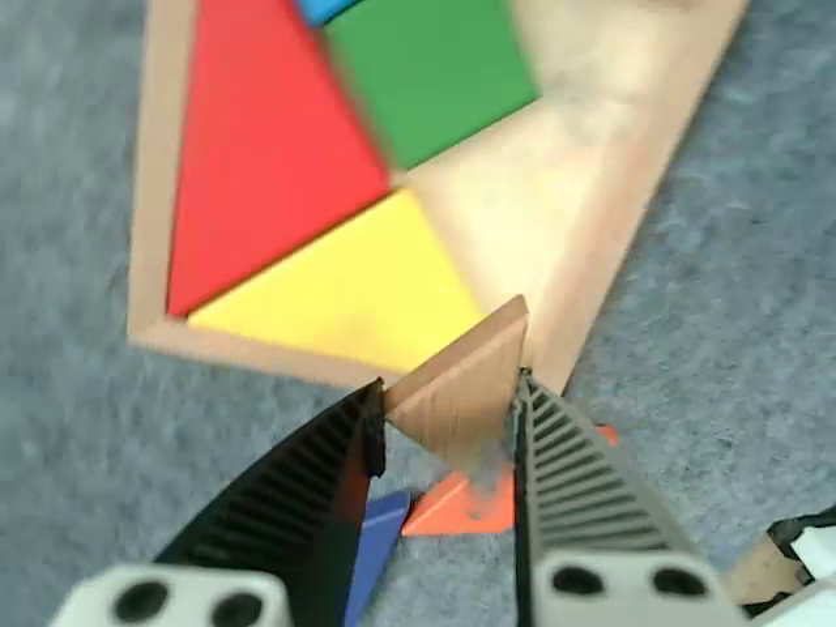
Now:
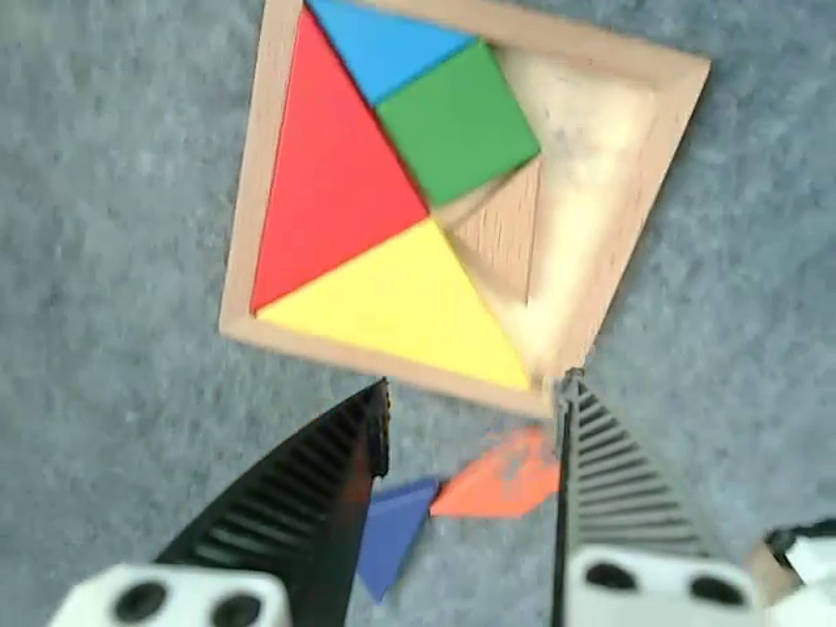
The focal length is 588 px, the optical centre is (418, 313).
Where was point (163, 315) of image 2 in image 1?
[53, 320]
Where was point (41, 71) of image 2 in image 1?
out of view
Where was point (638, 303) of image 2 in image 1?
[641, 281]
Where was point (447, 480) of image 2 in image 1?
[419, 497]
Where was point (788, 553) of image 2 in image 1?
[794, 545]
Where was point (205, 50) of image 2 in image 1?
out of view
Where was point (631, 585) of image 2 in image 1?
on the gripper
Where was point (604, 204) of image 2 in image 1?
[607, 163]
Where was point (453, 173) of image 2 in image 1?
[423, 126]
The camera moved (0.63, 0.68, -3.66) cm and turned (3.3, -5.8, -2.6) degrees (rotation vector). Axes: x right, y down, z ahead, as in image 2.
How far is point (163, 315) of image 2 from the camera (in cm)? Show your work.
Same point in image 1: (53, 320)
Lens distortion: small
Without the rotation = (53, 320) rotated by (-3.3, 5.8, 2.6) degrees = (130, 338)
Parallax in x = 130 - 163 = -33 px
Pixels from centre = 130 - 418 = -288 px
Depth = (focal length × move right - pixels from centre × move ahead) / parallax = (588 × 0.63 - (-288) × (-3.66)) / (-33) = (370.44 - 1054.08) / (-33) = -683.64 / (-33) = 20.7 cm
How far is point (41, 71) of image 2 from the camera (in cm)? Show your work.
Same point in image 1: out of view, so can't triangulate
Depth by eye ≈ 17.9 cm
